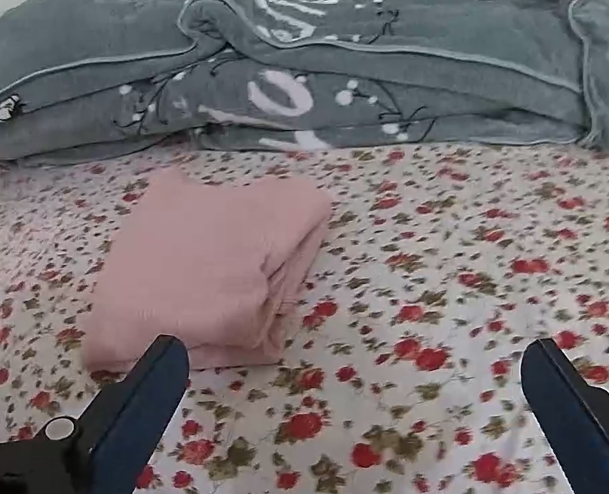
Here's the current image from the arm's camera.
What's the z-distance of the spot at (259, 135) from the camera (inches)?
24.5 in, roughly.

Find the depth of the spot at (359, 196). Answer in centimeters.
Somewhere near 50.5 cm.

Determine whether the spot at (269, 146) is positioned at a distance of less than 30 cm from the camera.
nope

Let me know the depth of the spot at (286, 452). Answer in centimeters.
Maybe 25.5 cm.

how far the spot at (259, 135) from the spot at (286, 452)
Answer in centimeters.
About 47.7 cm, straight-line.

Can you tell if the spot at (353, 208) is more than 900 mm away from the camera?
nope

